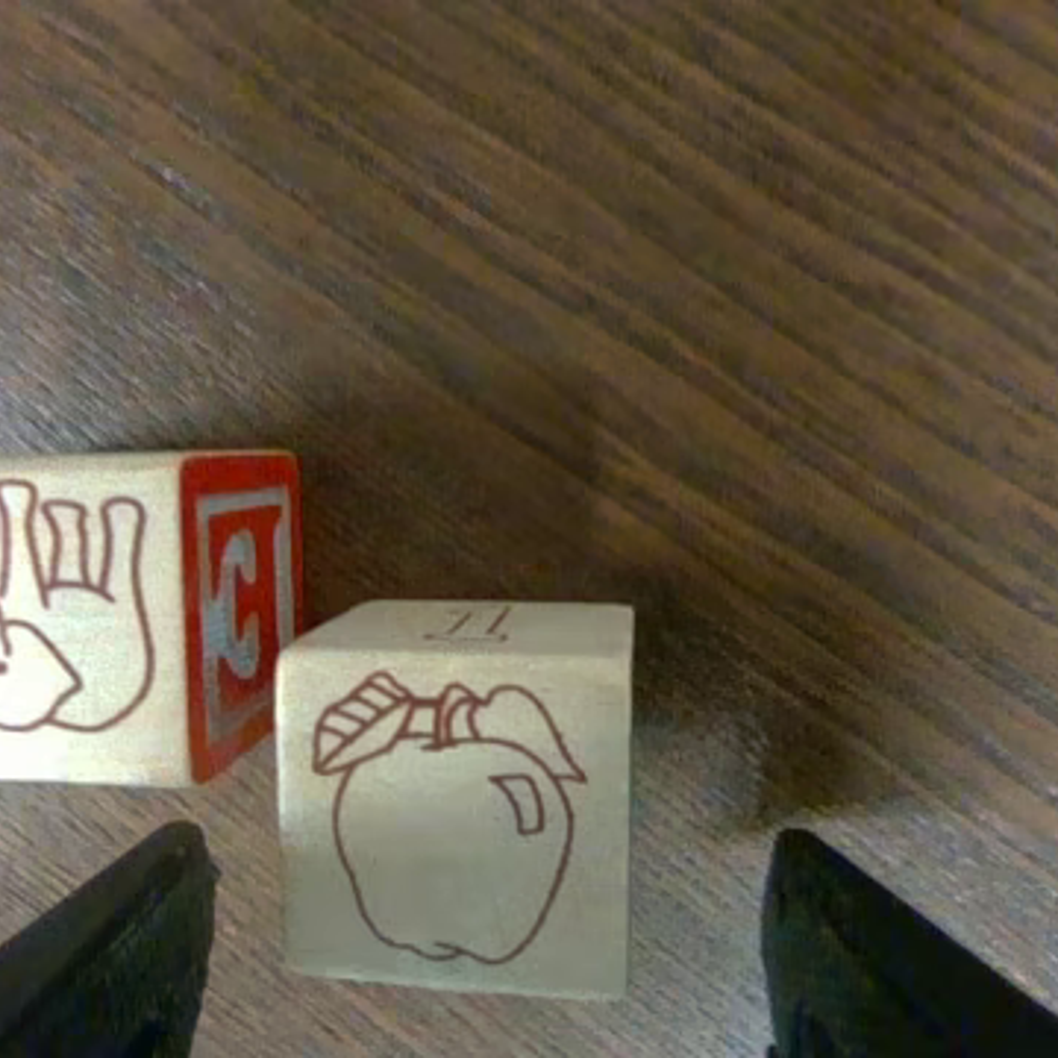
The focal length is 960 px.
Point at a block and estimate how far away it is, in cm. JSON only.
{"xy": [89, 574], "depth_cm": 8.4}
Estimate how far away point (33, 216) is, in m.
0.115
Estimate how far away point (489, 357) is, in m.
0.108
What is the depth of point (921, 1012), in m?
0.062
